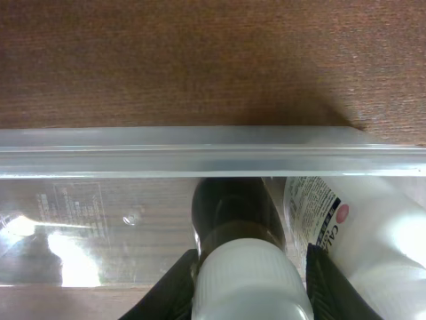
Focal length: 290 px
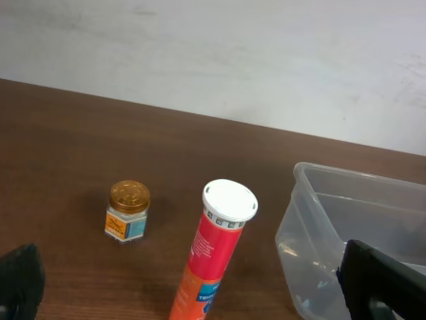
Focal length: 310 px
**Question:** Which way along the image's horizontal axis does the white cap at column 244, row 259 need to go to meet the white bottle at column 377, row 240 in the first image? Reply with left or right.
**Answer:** right

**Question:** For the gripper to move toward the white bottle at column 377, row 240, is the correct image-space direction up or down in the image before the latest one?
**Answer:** up

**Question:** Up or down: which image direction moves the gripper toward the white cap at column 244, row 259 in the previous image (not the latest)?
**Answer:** up

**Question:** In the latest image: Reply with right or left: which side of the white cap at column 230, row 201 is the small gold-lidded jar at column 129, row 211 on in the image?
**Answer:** left

